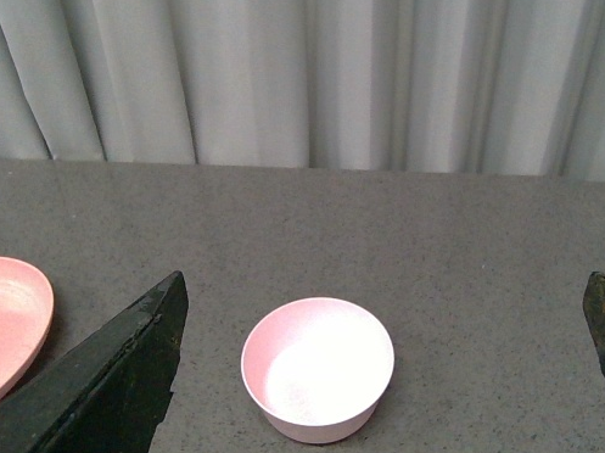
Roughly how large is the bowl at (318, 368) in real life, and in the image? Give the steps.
Real size ≈ 12.4 cm
Edge pixels: (266, 418), (370, 314)
Size in the image = √((370 − 266)² + (418 − 314)²) = 147 px
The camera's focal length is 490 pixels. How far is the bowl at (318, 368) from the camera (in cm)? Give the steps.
Depth = focal length × real size ÷ size in the image = 490 × 12.4 ÷ 147 = 41.3 cm
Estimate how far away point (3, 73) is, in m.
0.682
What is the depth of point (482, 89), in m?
0.696
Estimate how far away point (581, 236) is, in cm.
58.9
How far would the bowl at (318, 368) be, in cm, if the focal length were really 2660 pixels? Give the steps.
Depth = focal length × real size ÷ size in the image = 2660 × 12.4 ÷ 147 = 224.4 cm
